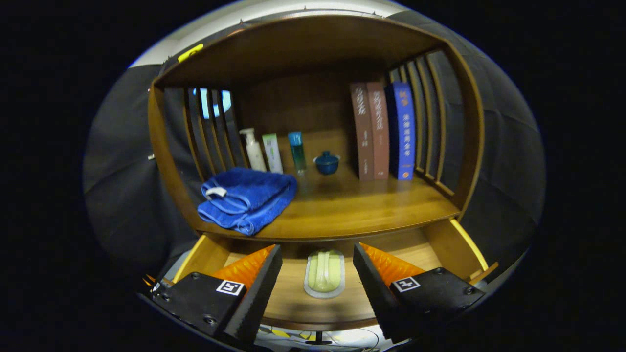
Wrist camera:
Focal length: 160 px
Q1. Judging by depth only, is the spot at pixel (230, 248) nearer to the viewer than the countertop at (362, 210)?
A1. nope

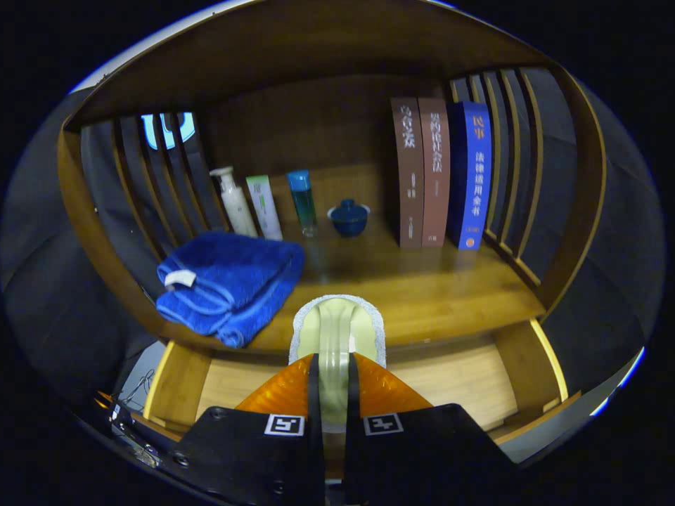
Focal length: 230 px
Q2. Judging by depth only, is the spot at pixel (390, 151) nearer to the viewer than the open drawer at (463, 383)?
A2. nope

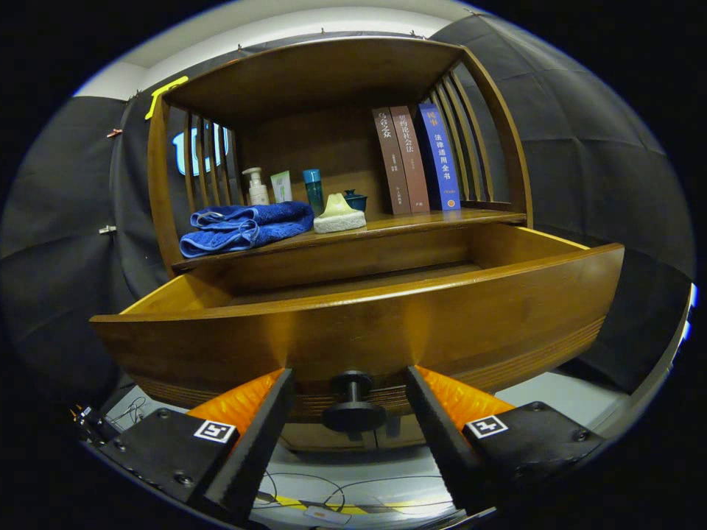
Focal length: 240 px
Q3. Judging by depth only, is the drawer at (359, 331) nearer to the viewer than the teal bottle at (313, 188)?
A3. yep

